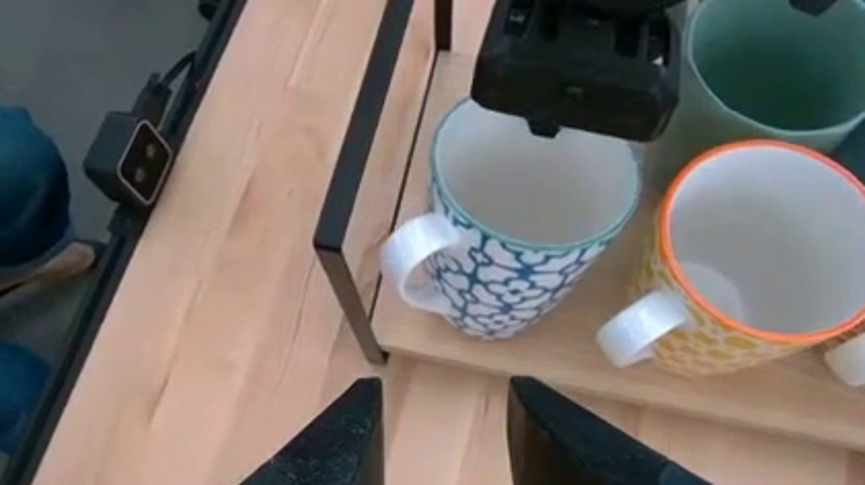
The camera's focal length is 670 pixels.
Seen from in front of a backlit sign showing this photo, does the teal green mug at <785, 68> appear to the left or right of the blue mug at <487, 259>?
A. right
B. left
A
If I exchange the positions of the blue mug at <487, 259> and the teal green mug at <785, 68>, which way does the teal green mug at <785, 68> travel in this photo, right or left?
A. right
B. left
B
